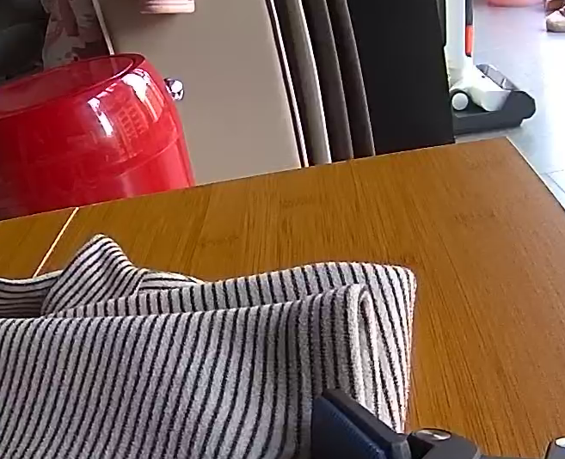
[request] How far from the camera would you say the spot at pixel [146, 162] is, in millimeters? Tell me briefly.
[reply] 627 mm from the camera.
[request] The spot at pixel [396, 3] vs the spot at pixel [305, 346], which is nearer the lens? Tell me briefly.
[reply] The spot at pixel [305, 346], it seems.
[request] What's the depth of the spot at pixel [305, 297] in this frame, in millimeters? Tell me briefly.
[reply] Close to 193 mm.
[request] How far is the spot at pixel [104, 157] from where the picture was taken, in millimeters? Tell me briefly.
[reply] Roughly 594 mm.
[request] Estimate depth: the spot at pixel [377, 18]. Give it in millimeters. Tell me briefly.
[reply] I'd estimate 1319 mm.
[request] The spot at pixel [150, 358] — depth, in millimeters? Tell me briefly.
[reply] 190 mm.
